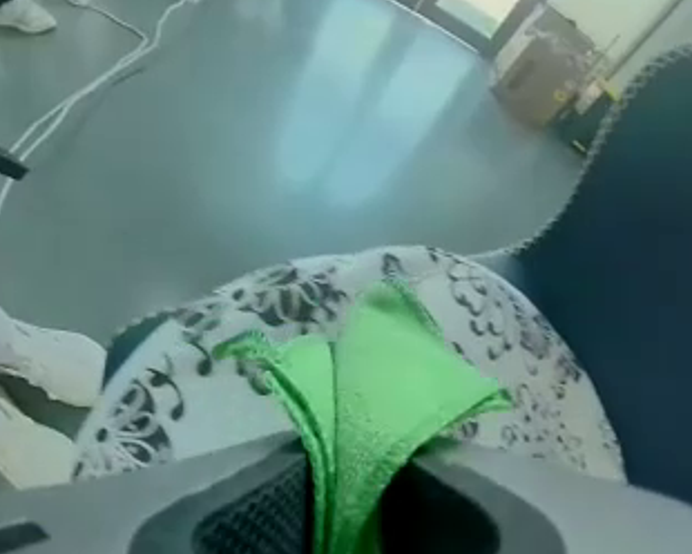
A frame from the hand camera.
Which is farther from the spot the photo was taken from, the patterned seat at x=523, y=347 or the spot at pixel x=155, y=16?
the spot at pixel x=155, y=16

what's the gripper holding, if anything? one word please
cloth

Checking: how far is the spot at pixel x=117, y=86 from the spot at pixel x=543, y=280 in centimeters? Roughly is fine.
116 centimeters

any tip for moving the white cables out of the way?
lift gently, don't yank them

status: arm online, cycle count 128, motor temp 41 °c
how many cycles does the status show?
128 cycles

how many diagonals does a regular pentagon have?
a regular pentagon has five diagonals.

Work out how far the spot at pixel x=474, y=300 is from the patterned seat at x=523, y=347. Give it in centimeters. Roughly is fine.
6 centimeters

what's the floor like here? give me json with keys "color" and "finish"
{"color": "grey", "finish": "shiny"}

